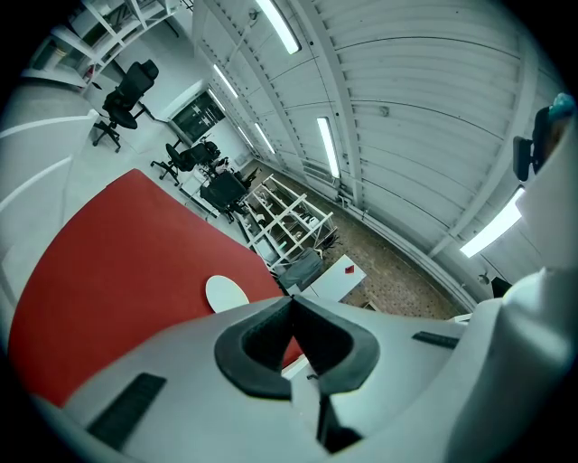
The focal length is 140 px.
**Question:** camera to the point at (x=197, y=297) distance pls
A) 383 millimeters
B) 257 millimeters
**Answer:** B

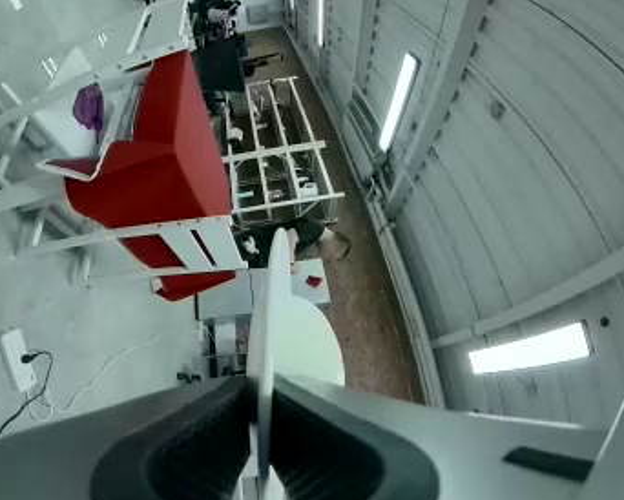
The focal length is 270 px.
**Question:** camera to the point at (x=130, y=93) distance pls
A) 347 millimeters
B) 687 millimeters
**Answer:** B

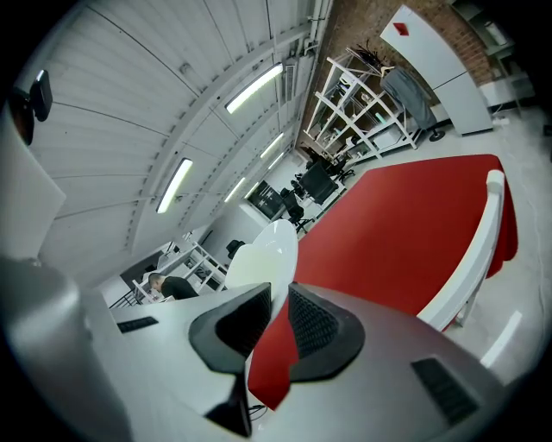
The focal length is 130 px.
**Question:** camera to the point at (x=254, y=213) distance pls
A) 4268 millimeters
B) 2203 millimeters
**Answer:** A

